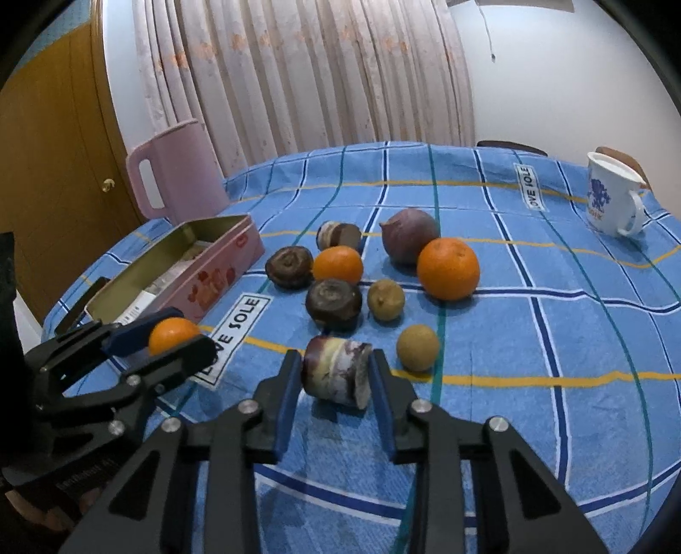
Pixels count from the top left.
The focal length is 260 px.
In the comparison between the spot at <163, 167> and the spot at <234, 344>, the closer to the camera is the spot at <234, 344>.
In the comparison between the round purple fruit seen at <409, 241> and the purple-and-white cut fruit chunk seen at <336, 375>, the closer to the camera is the purple-and-white cut fruit chunk.
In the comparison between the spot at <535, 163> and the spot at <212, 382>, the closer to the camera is the spot at <212, 382>.
